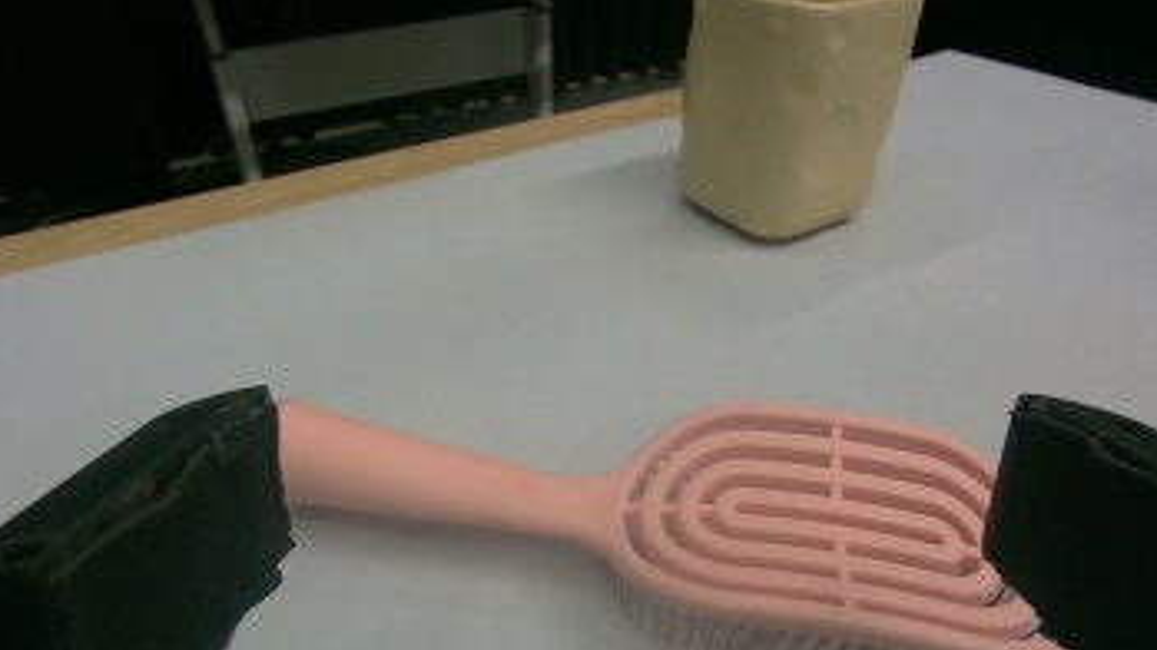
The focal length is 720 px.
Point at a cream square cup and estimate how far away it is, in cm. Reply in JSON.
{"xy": [797, 54], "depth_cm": 30.3}
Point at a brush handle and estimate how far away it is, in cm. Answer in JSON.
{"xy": [359, 465], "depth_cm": 20.4}
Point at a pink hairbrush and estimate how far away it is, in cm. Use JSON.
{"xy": [787, 519], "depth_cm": 18.6}
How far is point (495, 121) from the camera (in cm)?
200.4
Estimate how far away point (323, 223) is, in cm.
38.4
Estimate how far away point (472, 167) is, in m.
0.444
